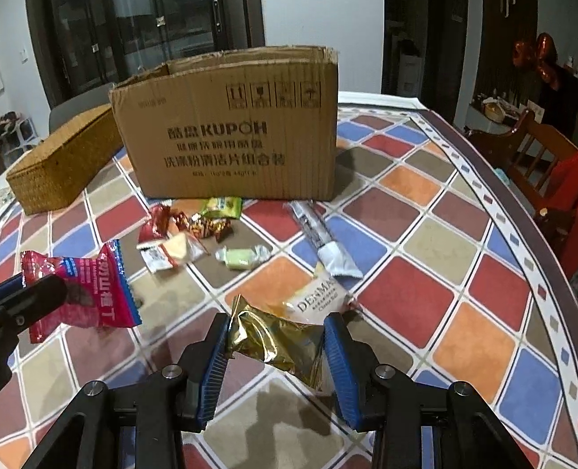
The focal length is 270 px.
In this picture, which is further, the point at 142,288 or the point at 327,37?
the point at 327,37

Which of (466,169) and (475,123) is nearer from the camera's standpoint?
(466,169)

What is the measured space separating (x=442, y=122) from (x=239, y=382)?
1.967ft

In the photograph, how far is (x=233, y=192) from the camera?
0.986 ft

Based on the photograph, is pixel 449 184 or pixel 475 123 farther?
pixel 475 123

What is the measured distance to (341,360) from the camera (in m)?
0.09

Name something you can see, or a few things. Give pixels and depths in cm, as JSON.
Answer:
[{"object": "gold foil packet", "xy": [274, 334], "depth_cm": 11.2}]

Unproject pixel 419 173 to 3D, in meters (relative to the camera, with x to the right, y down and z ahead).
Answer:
(0.179, -0.085, 0.342)

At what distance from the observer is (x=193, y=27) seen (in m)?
1.13

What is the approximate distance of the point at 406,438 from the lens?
0.05m

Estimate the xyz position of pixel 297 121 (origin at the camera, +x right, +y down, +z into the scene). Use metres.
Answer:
(0.008, -0.101, 0.231)

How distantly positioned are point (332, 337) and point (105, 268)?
5.31 inches

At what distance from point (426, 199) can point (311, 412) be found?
0.866 feet

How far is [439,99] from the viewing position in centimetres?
252.1

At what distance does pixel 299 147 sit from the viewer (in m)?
0.25

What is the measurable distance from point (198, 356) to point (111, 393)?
1.35 inches

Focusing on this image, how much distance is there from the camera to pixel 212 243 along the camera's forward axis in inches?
10.29

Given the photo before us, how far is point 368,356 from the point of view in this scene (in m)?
0.09
